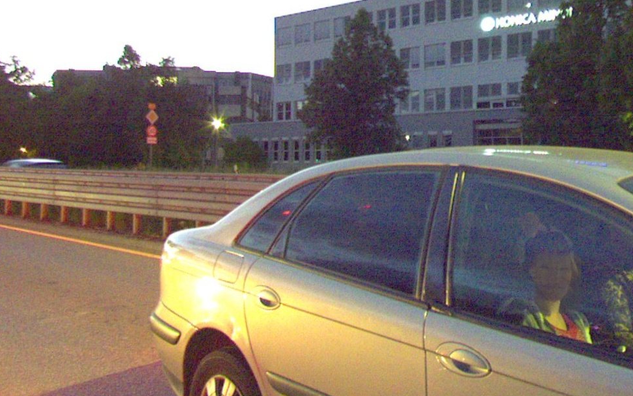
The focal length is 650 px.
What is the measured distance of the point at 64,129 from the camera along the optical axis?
7233 cm

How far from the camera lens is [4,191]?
643 inches

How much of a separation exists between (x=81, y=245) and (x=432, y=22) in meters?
46.3

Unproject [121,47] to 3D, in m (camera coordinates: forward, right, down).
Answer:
(67.69, -19.22, -14.73)

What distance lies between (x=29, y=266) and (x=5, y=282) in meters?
1.14

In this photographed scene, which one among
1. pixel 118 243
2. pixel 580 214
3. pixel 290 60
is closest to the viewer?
pixel 580 214

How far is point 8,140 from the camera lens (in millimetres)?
55926

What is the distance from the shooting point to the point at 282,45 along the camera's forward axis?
6557 cm

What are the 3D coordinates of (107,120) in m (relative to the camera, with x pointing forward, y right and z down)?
(64.70, -19.44, -7.26)

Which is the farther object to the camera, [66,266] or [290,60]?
[290,60]

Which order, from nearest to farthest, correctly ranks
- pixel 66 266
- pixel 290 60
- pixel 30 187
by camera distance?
1. pixel 66 266
2. pixel 30 187
3. pixel 290 60

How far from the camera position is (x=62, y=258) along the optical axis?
10.0 meters

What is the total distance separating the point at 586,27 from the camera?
1257 inches

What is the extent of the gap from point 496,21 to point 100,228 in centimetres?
4154

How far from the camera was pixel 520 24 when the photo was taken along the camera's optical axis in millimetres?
47182

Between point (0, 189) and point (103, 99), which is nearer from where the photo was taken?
point (0, 189)

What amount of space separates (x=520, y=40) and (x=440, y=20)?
7.81 m

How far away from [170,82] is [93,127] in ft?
51.0

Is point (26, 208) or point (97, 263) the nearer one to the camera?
point (97, 263)

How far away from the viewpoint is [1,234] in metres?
13.4

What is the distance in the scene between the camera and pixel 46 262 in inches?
384

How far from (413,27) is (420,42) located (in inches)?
321

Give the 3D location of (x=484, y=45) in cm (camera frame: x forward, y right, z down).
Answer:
(4954, 1336, -1171)
